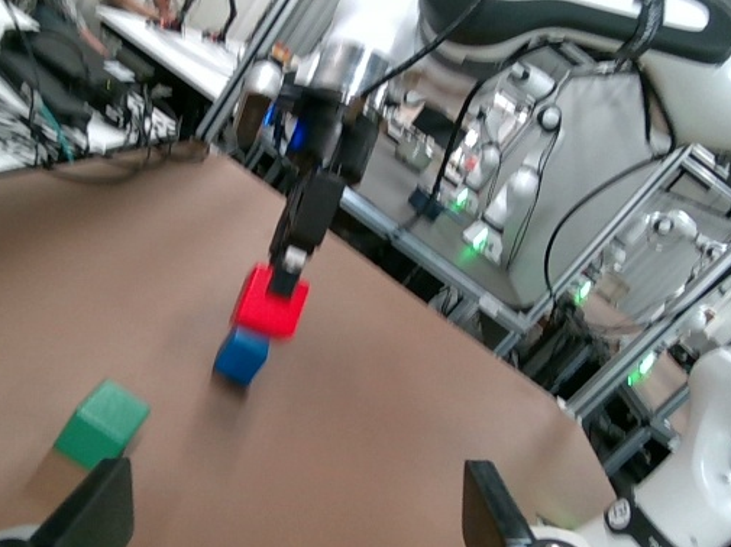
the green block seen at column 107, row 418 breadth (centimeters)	5.1
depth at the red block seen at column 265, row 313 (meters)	0.643
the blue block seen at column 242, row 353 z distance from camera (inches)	27.2
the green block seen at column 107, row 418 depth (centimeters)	48.0
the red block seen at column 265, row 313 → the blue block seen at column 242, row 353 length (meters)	0.080
